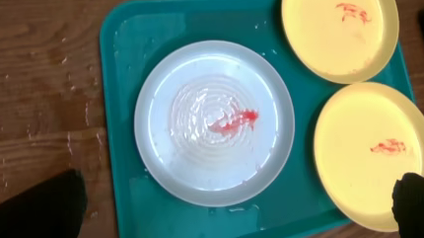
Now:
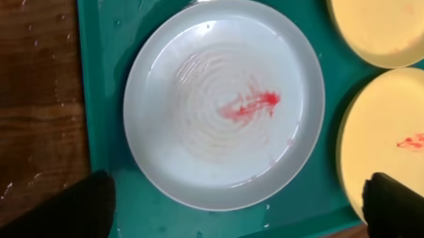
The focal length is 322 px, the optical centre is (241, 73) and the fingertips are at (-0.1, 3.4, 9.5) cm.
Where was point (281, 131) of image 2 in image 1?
[262, 141]
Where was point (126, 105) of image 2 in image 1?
[136, 126]
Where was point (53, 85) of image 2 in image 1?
[84, 114]
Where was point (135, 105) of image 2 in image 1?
[143, 126]
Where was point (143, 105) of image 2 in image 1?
[149, 126]
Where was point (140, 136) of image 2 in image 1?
[149, 150]
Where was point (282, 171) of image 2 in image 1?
[266, 174]
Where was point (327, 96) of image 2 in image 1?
[297, 109]
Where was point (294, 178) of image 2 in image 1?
[276, 178]
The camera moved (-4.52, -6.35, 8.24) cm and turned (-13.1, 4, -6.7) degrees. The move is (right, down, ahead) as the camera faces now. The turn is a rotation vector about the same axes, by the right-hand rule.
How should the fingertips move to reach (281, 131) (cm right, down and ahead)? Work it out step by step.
In image 1: (262, 141)
Lens distortion: small
With the camera's turn undone = (262, 141) rotated by (13.1, -4, 6.7) degrees = (236, 67)
Disparity in y = 67 - 131 = -64 px
Pixels from centre = 67 - 73 = -6 px
Depth = (focal length × move down - pixels from centre × move ahead) / disparity = (322 × (-6.35) - (-6) × 8.24) / (-64) = (-2044.7 - (-49.44)) / (-64) = -1995.26 / (-64) = 31.2 cm
Right of the camera = (x - centre x) × depth / focal length = (281 - 241) × 31.2 / 322 = 3.9 cm
Down from the camera = (y - centre y) × depth / focal length = (131 - 73) × 31.2 / 322 = 5.6 cm
Offset = (right, down, depth) - fingertips = (3.9, 5.6, 31.2) - (-0.1, 3.4, 9.5) = (4.0, 2.2, 21.7) cm
Would the fingertips close on that exact spot? no
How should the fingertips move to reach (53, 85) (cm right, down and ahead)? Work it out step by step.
In image 1: (84, 114)
Lens distortion: small
With the camera's turn undone = (84, 114) rotated by (13.1, -4, 6.7) degrees = (55, 20)
Disparity in y = 20 - 85 = -65 px
Pixels from centre = 20 - 73 = -53 px
Depth = (focal length × move down - pixels from centre × move ahead) / disparity = (322 × (-6.35) - (-53) × 8.24) / (-65) = (-2044.7 - (-436.72)) / (-65) = -1607.98 / (-65) = 24.7 cm
Right of the camera = (x - centre x) × depth / focal length = (53 - 241) × 24.7 / 322 = -14.4 cm
Down from the camera = (y - centre y) × depth / focal length = (85 - 73) × 24.7 / 322 = 0.9 cm
Offset = (right, down, depth) - fingertips = (-14.4, 0.9, 24.7) - (-0.1, 3.4, 9.5) = (-14.3, -2.5, 15.2) cm
Would the fingertips close on that exact spot? no
